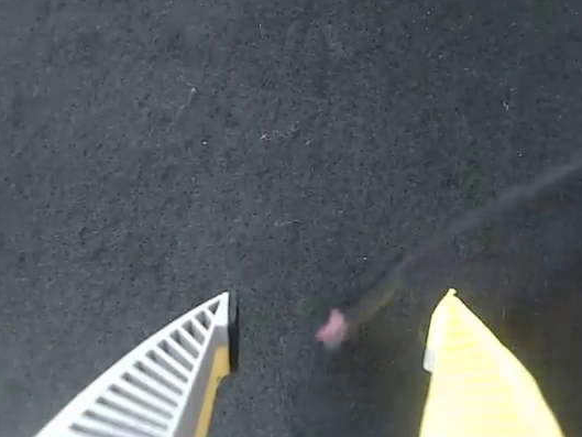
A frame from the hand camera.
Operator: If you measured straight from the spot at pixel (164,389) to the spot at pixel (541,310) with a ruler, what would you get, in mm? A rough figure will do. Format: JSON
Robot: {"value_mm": 125}
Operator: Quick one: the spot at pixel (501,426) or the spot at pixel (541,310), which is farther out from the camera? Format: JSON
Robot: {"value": "spot at pixel (541,310)"}
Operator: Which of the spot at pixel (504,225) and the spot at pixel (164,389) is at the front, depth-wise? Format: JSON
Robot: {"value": "spot at pixel (164,389)"}
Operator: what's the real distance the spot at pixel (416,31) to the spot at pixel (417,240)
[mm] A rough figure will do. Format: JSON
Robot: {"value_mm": 84}
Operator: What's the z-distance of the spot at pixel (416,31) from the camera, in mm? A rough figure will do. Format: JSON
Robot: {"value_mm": 200}
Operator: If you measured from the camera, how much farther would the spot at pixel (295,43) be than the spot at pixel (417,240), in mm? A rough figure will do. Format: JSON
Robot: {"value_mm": 29}
